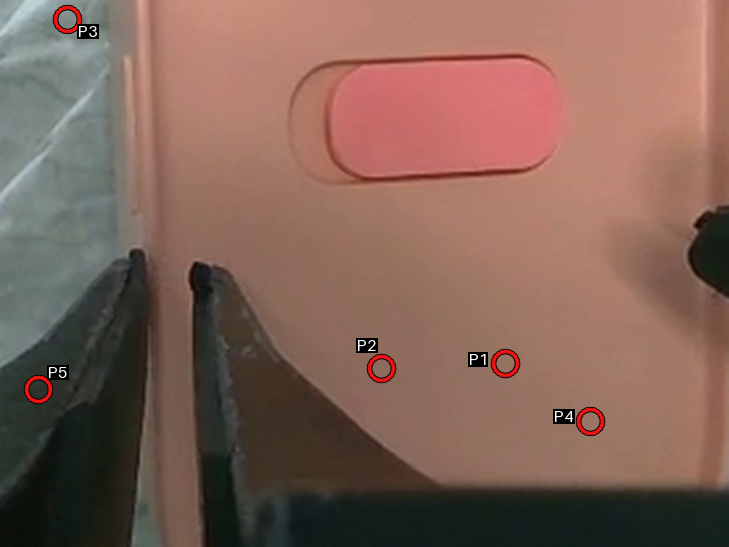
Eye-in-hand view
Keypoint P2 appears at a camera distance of 172 mm.
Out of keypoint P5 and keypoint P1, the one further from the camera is keypoint P1.
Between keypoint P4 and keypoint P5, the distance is 117 mm.
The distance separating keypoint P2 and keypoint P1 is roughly 22 mm.
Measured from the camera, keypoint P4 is 187 mm away.
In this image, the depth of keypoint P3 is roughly 190 mm.
